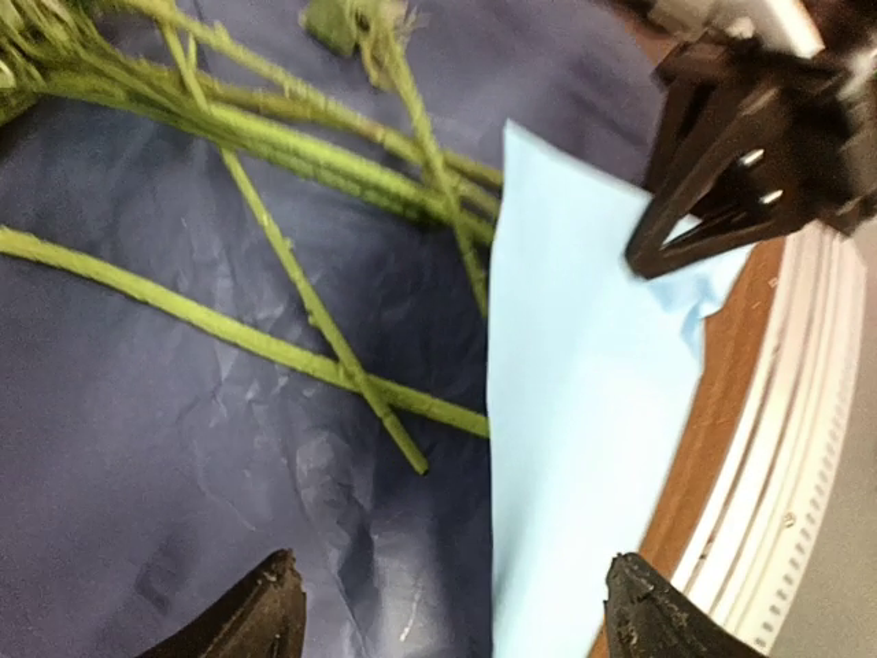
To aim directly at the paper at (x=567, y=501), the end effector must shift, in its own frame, down.
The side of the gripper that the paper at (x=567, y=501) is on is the right.
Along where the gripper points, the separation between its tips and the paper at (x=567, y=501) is 5.4 cm.
